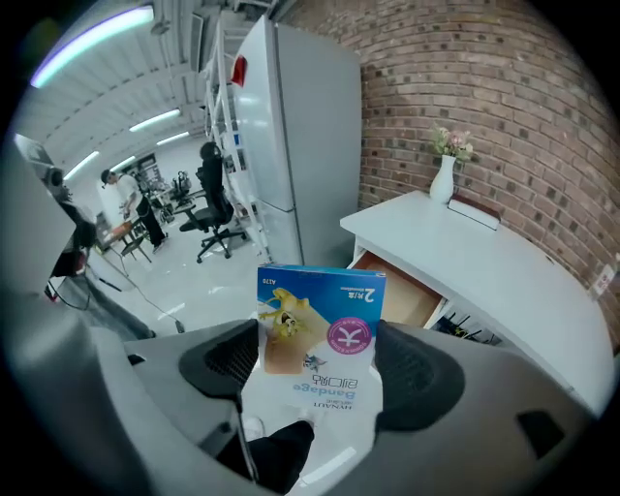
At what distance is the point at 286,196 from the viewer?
660 millimetres

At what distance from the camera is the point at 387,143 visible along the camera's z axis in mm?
730

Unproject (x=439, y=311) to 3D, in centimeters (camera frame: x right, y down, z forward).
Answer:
(34.0, 17.2, 30.7)

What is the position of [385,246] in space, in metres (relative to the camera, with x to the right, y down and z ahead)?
(0.172, -0.004, 0.334)

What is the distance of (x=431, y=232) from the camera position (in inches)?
14.64

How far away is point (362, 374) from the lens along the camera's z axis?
7.8 cm

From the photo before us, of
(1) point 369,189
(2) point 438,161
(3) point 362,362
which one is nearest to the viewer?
(3) point 362,362

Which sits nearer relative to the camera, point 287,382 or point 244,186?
point 287,382

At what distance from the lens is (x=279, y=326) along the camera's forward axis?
0.085 metres

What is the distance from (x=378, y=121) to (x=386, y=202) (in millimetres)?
627

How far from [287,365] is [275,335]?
0.085ft

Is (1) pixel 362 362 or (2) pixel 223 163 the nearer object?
(1) pixel 362 362

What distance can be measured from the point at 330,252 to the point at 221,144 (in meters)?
1.701

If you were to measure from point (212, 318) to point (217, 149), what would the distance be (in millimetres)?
1622

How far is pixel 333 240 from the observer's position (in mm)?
1061

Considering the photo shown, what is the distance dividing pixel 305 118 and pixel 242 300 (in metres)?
1.319

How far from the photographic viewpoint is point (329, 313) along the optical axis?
81 mm

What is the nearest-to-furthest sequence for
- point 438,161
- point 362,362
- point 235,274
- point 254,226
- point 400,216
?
point 362,362 < point 400,216 < point 438,161 < point 254,226 < point 235,274

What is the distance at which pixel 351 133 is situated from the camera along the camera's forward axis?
2.332 ft

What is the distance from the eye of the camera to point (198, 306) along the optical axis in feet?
3.525

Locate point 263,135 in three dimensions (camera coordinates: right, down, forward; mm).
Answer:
(-231, -516, 553)

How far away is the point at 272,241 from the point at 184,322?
1.062 meters

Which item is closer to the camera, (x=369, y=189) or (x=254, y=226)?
(x=369, y=189)
